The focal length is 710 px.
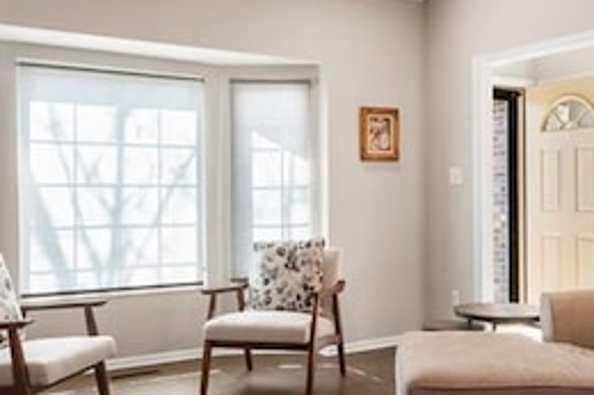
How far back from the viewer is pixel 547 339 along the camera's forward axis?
9.11ft

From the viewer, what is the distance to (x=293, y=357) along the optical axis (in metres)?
4.75

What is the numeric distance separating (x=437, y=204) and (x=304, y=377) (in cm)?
168

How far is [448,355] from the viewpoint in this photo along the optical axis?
2.40m

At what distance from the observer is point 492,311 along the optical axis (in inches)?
153

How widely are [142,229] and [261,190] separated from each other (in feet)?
2.76

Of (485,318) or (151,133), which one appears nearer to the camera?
(485,318)

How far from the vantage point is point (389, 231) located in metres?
5.10

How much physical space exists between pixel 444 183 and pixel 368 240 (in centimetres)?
68

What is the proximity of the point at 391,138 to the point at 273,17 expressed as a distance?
1.19 meters

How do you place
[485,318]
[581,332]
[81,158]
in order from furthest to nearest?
[81,158] > [485,318] > [581,332]

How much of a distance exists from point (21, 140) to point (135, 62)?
85 cm

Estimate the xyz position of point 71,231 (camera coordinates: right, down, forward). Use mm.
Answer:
(-1381, 211, 4590)

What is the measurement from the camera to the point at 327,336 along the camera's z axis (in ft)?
13.0

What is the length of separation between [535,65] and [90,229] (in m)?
3.74

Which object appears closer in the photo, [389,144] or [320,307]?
[320,307]

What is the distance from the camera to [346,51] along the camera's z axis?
4.93 meters

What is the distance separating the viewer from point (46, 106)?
4513 millimetres

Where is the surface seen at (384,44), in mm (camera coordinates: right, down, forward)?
(644, -1101, 5082)

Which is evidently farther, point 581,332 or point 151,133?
point 151,133

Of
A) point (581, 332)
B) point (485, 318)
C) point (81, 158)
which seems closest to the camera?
point (581, 332)

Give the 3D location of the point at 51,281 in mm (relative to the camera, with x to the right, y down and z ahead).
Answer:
(-1482, 514, 4524)

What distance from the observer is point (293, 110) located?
5.06m
